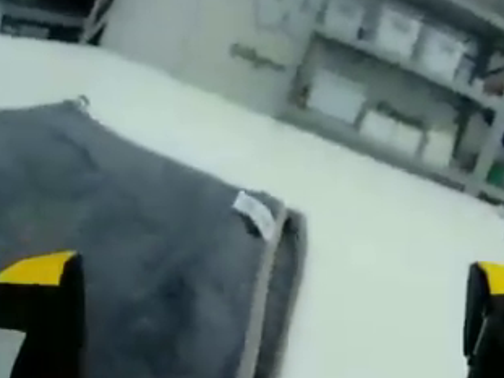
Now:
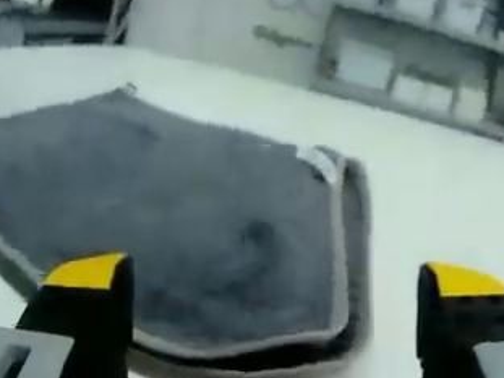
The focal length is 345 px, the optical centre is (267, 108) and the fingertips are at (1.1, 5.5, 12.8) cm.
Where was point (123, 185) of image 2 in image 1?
[52, 212]
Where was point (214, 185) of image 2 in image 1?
[142, 225]
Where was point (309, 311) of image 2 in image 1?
out of view
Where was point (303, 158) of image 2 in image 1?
[240, 208]
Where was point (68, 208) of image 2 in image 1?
out of view
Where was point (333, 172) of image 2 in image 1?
[270, 226]
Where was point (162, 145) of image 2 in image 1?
[100, 171]
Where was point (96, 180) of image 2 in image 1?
[25, 202]
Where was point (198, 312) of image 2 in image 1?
[102, 372]
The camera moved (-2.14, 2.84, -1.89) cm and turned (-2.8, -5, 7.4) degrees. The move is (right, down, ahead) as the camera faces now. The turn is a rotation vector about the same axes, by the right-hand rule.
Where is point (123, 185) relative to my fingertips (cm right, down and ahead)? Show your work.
Same point in image 1: (52, 212)
Lens distortion: too large to triangulate
Depth: about 24.4 cm
Right of the camera: about -11.0 cm
Down from the camera: about 5.9 cm
From the fingertips = (right, down, depth) - fingertips = (-11.0, 5.9, 24.4) - (1.1, 5.5, 12.8) = (-12.1, 0.4, 11.6) cm
Between the fingers? no
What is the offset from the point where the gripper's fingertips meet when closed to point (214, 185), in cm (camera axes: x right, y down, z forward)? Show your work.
Same point in image 1: (142, 225)
Lens distortion: too large to triangulate
Depth: about 28.2 cm
Right of the camera: about -4.4 cm
Down from the camera: about 6.5 cm
From the fingertips = (right, down, depth) - fingertips = (-4.4, 6.5, 28.2) - (1.1, 5.5, 12.8) = (-5.5, 1.0, 15.4) cm
Between the fingers? no
